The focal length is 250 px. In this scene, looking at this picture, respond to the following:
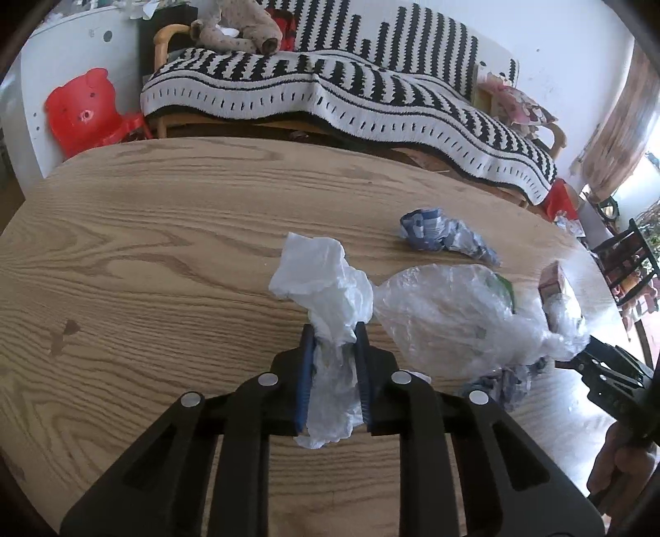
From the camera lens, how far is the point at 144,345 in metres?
0.127

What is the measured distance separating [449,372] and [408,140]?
0.761 meters

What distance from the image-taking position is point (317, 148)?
303 mm

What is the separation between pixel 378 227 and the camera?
23.2cm

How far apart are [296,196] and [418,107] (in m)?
0.655

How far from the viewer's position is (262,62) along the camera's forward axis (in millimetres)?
574

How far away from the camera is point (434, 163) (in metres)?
0.765

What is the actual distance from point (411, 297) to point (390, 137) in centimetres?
71.0

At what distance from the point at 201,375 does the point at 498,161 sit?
1.001 m

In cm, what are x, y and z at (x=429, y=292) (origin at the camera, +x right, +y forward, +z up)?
(6.1, 15.0, -1.5)

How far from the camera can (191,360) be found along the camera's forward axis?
131mm

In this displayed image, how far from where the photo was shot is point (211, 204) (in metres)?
0.210

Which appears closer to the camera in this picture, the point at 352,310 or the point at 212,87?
the point at 352,310

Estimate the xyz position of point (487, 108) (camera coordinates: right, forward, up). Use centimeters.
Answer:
(76.9, 88.9, 78.5)

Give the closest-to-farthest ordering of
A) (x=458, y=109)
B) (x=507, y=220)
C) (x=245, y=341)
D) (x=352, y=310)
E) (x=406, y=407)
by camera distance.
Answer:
(x=406, y=407), (x=352, y=310), (x=245, y=341), (x=507, y=220), (x=458, y=109)

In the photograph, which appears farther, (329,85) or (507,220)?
(329,85)

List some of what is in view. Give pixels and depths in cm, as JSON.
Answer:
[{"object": "crumpled white paper tissue", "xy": [326, 285], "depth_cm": 12.2}]

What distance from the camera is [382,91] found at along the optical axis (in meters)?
0.621
